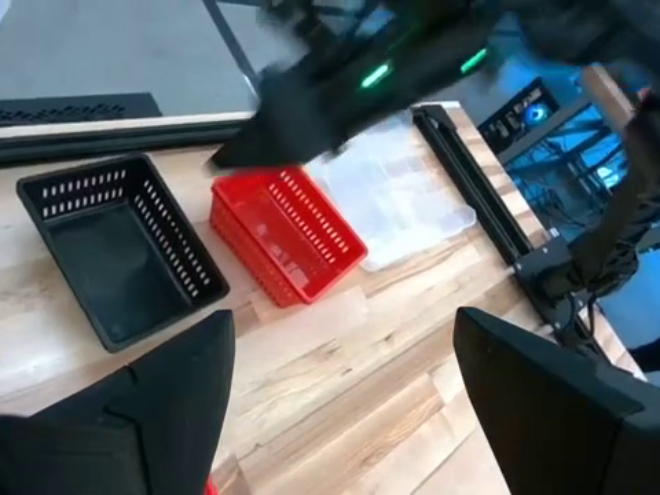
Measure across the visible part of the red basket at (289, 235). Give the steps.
Physical span ≈ 12.1 cm
Edges: (240, 261), (322, 194)
Span in the image = √((322 - 240)² + (261 - 194)²) = 106 px
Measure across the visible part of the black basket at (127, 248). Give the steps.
Physical span ≈ 16.0 cm
Edges: (81, 166), (170, 322)
Span in the image = √((170 - 81)² + (322 - 166)²) = 180 px
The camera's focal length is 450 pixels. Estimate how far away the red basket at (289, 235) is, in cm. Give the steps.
Depth = focal length · physical span / span in the image = 450 · 12.1 / 106 = 51.4 cm
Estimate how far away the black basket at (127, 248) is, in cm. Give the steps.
Depth = focal length · physical span / span in the image = 450 · 16.0 / 180 = 40.0 cm
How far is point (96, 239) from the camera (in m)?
0.41
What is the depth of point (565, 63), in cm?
28.1
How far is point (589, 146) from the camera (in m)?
2.82
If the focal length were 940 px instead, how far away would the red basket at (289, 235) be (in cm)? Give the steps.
Depth = focal length · physical span / span in the image = 940 · 12.1 / 106 = 107.3 cm
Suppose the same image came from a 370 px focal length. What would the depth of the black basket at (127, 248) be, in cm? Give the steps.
Depth = focal length · physical span / span in the image = 370 · 16.0 / 180 = 32.9 cm
